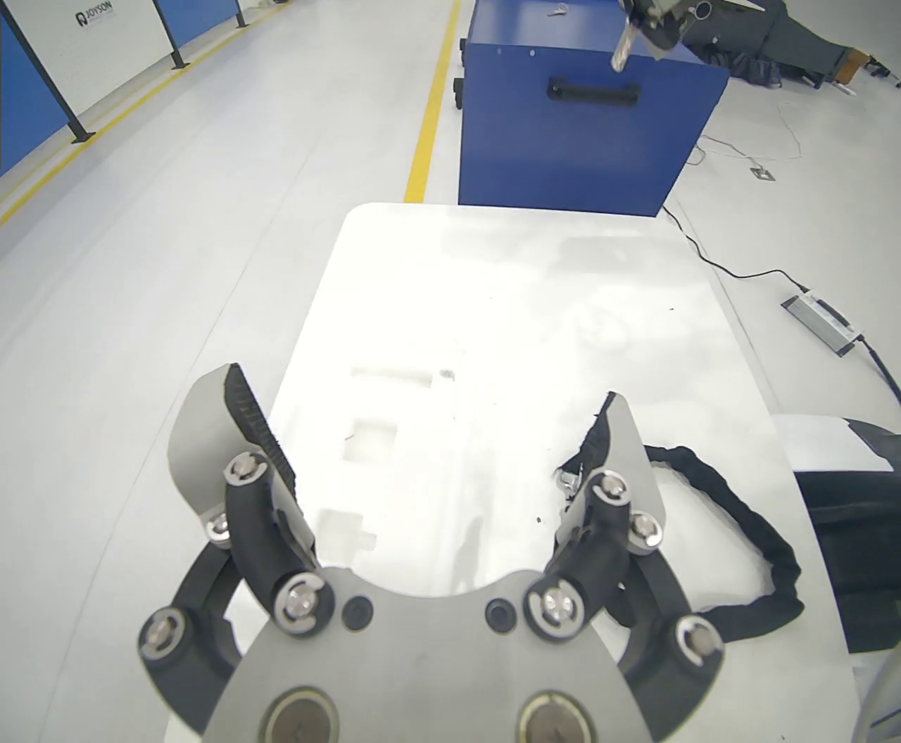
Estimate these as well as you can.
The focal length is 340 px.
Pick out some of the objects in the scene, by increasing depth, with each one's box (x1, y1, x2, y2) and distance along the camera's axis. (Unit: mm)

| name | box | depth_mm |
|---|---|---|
| black fabric cable loop | [560, 423, 804, 642] | 259 |
| blue metal cabinet | [458, 0, 728, 215] | 548 |

